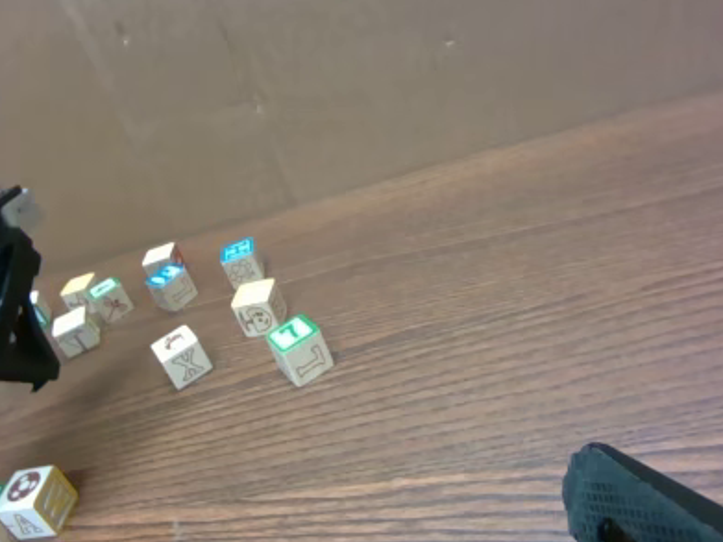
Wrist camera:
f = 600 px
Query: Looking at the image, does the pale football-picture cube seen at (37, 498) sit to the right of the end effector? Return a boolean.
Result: False
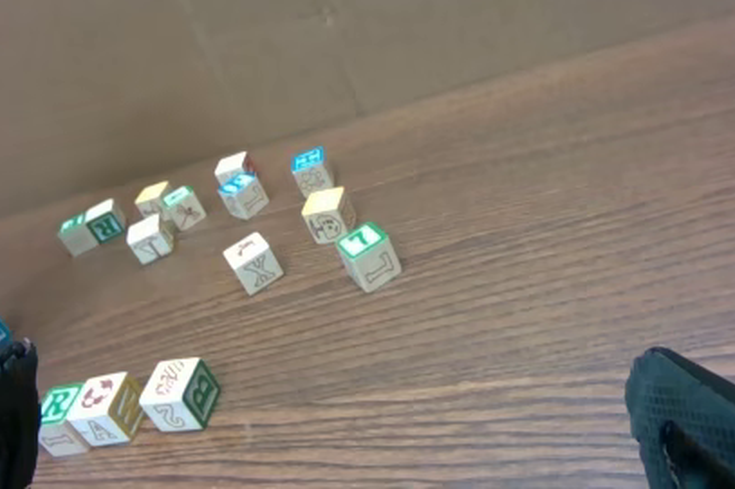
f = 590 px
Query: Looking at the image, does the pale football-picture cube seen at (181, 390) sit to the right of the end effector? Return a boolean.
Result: False
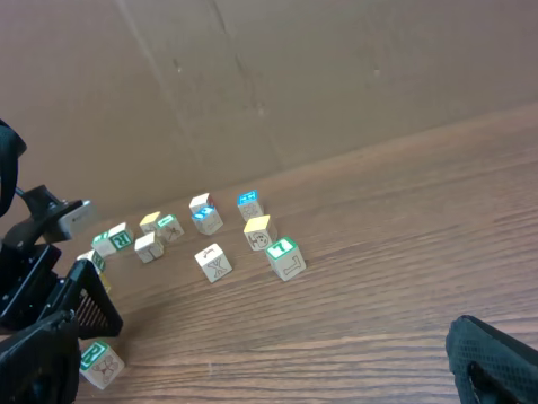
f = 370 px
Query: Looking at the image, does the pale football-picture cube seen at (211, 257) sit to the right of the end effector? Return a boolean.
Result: False
